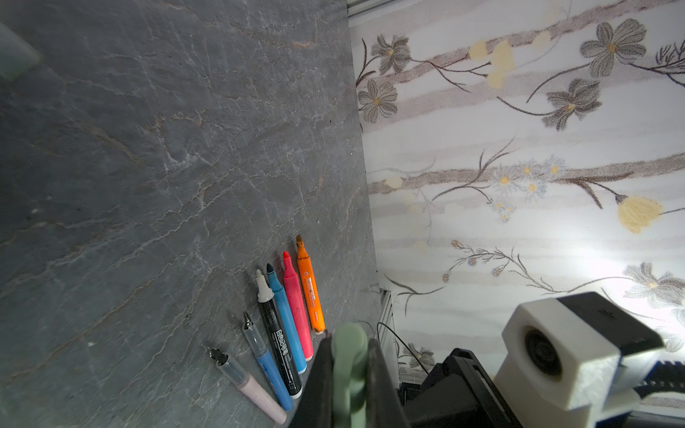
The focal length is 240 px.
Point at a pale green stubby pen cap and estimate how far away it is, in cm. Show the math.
Position in the image: (350, 341)
Edge pixels: (332, 375), (365, 375)
Span in the image = 365 - 332 = 33 px
Physical span ~ 1.0 cm
Distance from the camera = focal length * physical span / span in the image = 240 * 1.0 / 33 = 7.3 cm
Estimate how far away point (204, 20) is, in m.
0.182
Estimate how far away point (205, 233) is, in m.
0.172
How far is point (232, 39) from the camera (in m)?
0.207
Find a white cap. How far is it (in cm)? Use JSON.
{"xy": [265, 295], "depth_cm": 21.3}
